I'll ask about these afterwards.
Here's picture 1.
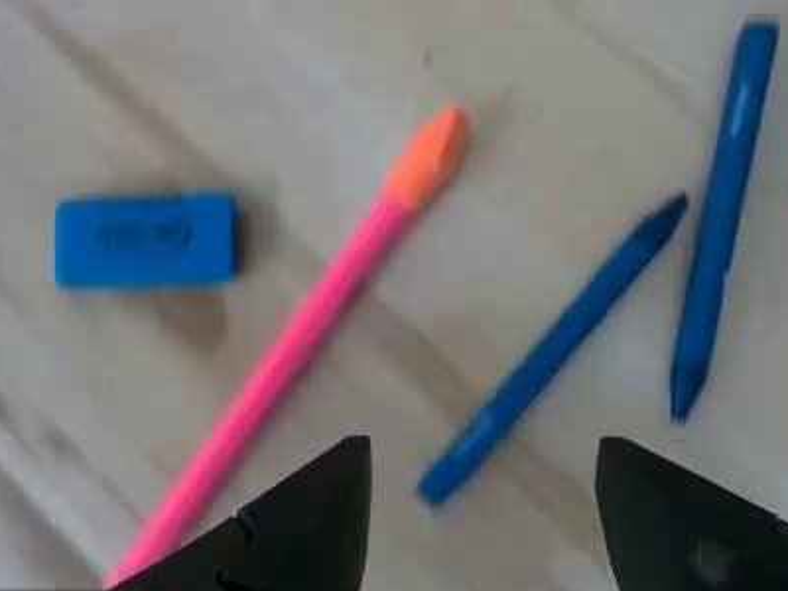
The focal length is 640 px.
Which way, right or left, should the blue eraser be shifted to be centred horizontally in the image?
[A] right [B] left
[A] right

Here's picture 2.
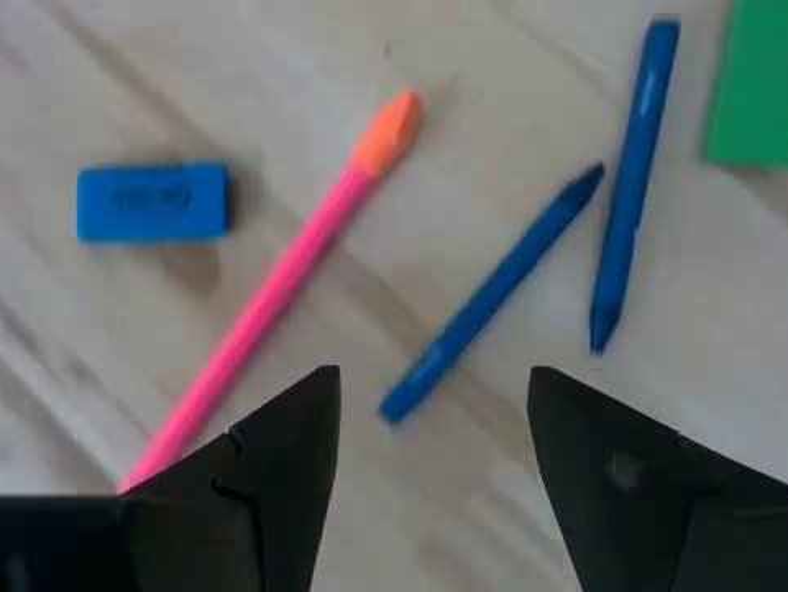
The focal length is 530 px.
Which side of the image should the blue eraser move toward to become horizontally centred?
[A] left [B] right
[B] right

